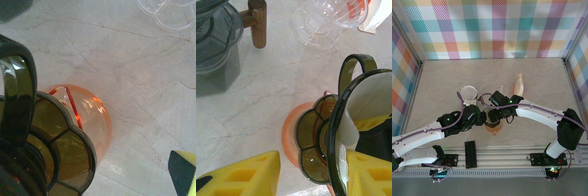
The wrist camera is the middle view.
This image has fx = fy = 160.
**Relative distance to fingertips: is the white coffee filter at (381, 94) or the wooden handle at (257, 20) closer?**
The white coffee filter is nearer.

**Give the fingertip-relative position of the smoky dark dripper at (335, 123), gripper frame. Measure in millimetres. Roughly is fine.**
That's 13 millimeters right, 20 millimeters up and 8 millimeters forward.

